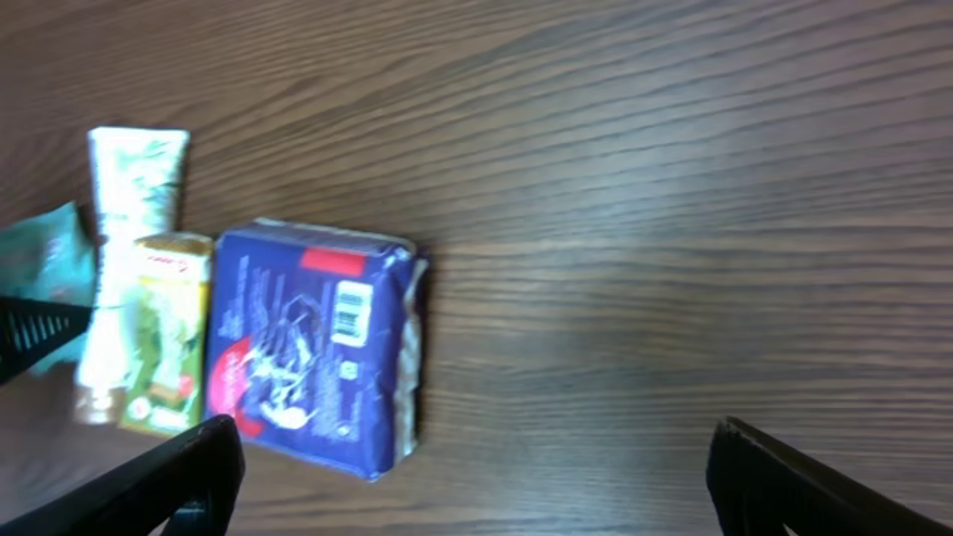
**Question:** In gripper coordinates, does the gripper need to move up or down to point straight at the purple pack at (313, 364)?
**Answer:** It's down.

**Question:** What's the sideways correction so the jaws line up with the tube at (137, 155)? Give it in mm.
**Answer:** I'd say 245 mm to the left.

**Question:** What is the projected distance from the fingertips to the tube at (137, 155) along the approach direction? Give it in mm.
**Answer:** I'd say 276 mm.

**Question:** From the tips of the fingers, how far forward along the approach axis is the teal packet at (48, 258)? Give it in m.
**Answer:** I'd say 0.266 m.

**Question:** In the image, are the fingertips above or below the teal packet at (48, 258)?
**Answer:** In the image, the fingertips are below the teal packet at (48, 258).

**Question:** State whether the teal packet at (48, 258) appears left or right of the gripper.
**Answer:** Left for the teal packet at (48, 258).

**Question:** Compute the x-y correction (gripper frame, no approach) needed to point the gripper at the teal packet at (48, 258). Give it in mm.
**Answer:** It's 331 mm to the left and 78 mm down.

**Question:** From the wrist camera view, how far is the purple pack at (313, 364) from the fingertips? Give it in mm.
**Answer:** I estimate 187 mm.

